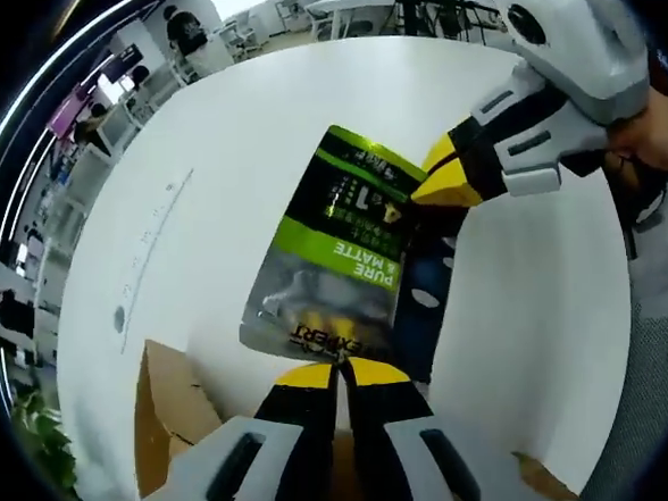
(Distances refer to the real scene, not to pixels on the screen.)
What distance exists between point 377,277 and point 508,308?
3.92 inches

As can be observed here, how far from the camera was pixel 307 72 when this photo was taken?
0.339 metres

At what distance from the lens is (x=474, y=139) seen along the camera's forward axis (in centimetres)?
11.1

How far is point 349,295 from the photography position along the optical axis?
12.9 centimetres

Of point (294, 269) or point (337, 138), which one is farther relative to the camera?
point (337, 138)

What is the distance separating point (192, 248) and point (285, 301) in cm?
17.2

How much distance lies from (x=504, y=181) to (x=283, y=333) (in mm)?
138

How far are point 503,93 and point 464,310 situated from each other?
0.146 metres

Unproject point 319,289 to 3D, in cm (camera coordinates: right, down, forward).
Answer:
(-0.8, 2.0, 12.5)

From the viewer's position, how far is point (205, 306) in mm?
196

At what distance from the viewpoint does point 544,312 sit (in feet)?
0.397

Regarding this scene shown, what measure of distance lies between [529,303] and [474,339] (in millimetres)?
53

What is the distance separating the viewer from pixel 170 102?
22.47 inches

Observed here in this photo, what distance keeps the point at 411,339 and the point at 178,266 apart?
0.787 feet

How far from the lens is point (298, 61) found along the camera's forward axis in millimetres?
376

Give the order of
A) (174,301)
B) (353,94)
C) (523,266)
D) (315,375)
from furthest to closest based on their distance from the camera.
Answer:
1. (353,94)
2. (174,301)
3. (523,266)
4. (315,375)

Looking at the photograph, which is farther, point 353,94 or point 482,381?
point 353,94

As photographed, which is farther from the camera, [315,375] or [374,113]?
[374,113]

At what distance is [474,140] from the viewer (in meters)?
0.111

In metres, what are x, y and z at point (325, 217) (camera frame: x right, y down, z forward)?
(-0.005, -0.019, 0.135)

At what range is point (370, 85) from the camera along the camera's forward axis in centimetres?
27.0

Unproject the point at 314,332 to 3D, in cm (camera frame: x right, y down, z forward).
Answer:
(-1.1, 4.2, 12.0)

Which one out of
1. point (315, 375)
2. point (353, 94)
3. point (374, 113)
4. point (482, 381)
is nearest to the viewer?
point (315, 375)
